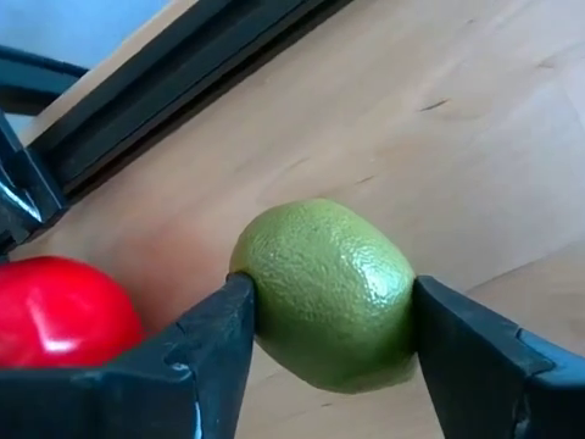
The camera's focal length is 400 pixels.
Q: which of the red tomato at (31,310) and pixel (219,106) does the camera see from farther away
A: Pixel (219,106).
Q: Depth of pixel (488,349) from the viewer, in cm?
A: Approx. 6.4 cm.
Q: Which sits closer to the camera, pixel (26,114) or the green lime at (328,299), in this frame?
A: The green lime at (328,299).
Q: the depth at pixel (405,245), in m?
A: Approx. 0.131 m.
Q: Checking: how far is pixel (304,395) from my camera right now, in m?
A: Approx. 0.151 m.
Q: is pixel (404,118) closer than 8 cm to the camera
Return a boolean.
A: False
